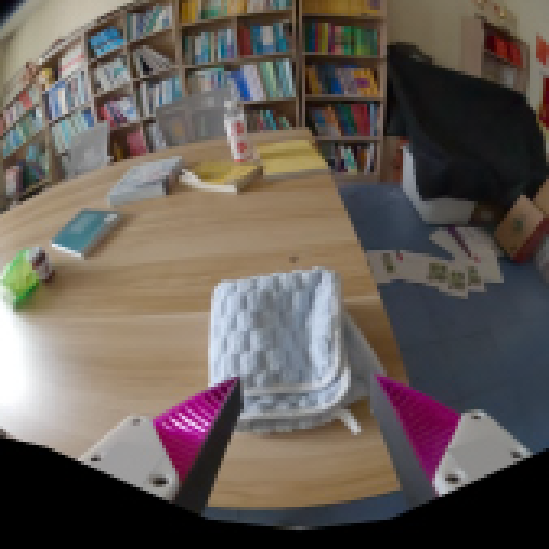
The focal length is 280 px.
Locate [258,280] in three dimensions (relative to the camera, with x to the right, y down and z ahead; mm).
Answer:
(-21, 8, 361)

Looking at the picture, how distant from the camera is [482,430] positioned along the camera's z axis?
7.1cm

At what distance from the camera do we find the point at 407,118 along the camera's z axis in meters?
1.477

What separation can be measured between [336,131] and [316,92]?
34.4 cm

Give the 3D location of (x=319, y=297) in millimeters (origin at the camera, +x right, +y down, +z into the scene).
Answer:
(54, 27, 336)

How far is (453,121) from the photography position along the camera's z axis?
1.357 meters

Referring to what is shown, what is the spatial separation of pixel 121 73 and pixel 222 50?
800 mm

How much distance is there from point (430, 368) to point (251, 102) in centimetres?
196.3

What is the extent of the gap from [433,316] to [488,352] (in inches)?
13.35

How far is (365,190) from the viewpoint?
2046mm

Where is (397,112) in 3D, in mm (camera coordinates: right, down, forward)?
(865, -1179, 1665)

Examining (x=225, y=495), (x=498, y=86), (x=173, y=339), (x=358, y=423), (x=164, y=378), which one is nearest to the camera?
(x=225, y=495)

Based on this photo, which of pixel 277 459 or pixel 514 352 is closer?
pixel 277 459

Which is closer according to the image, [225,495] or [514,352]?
[225,495]

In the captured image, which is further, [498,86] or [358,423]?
[498,86]

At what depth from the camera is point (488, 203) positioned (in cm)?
153.9

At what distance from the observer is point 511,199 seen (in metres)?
1.341

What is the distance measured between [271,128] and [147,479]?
2.190 meters

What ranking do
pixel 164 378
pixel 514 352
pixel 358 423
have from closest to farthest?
pixel 358 423, pixel 164 378, pixel 514 352

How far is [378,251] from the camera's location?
1.541m

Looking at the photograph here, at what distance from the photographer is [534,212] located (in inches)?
43.55

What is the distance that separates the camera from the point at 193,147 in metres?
1.058

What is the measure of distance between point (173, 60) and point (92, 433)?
2.191 m
